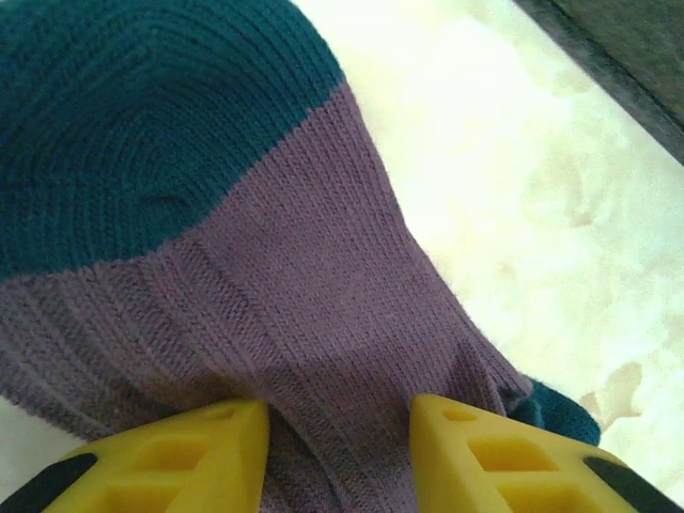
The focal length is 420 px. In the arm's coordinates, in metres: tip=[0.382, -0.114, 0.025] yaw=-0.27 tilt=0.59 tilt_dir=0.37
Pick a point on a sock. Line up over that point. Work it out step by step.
Sock: pixel (207, 245)
Where the gripper would land: (338, 413)
Offset right in the image ≈ -0.027 m
Offset up in the image ≈ 0.038 m
Image right, in the arm's axes = (cos(yaw), sin(yaw)) = (cos(-0.27), sin(-0.27)) = (0.964, -0.267)
Image up, in the arm's axes = (-sin(yaw), cos(yaw)) = (0.267, 0.964)
Move = offset right × image right + offset up × image up = -0.027 × (0.964, -0.267) + 0.038 × (0.267, 0.964) = (-0.016, 0.044) m
Target = tip + move = (0.382, -0.114) + (-0.016, 0.044) = (0.366, -0.070) m
Distance to move = √((-0.016)² + 0.044²) = 0.047 m
Lined up to begin with (within 0.02 m)? 0.047 ≥ 0.02, so no
